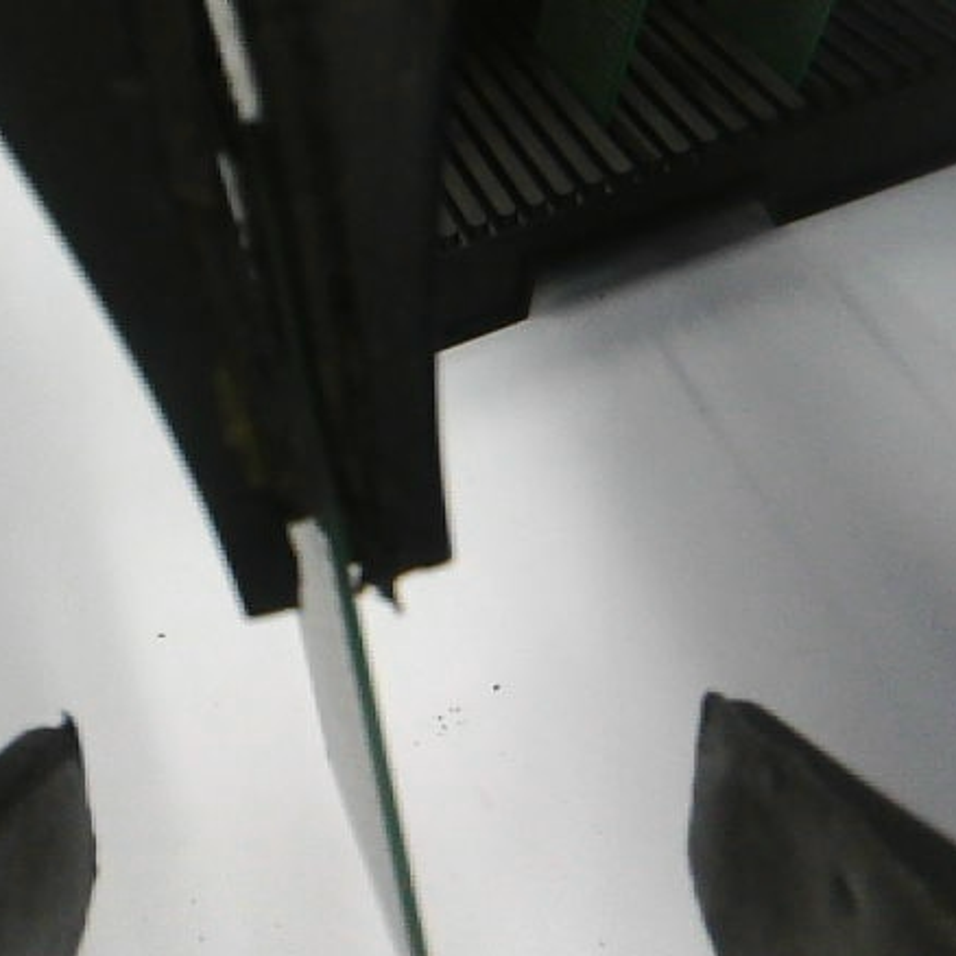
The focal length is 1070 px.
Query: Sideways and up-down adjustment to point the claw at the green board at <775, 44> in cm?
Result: 12.3 centimeters right; 8.5 centimeters up
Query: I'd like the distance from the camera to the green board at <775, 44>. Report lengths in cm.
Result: 34.0 centimeters
